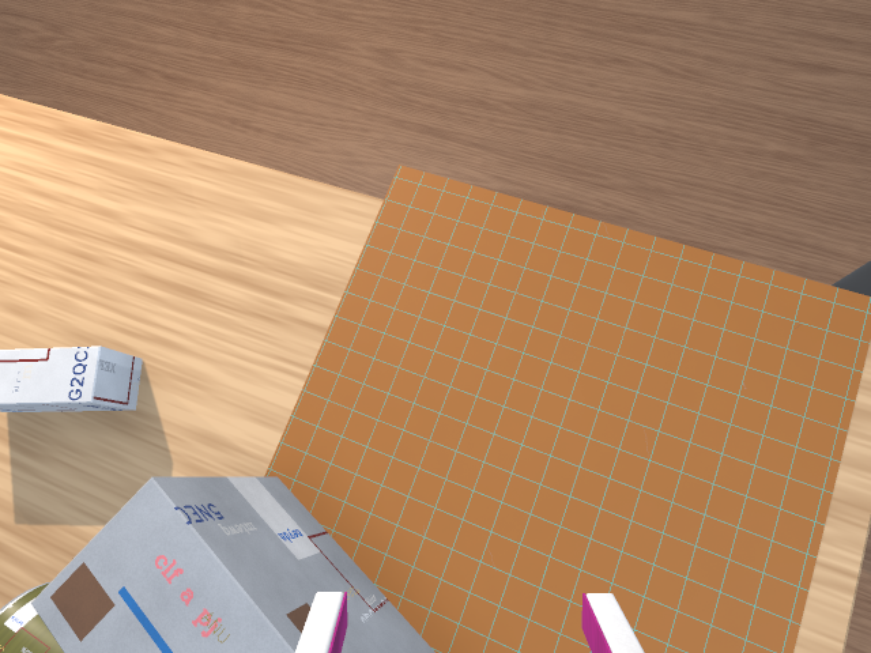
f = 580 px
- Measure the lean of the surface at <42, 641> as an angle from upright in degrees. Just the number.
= 51
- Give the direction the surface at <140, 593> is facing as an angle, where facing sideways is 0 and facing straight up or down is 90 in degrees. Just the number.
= 90
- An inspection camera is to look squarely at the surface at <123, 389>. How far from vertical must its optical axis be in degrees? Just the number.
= 90
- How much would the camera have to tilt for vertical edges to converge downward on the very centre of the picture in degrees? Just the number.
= 17
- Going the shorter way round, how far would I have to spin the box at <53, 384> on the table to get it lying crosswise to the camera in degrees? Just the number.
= 0
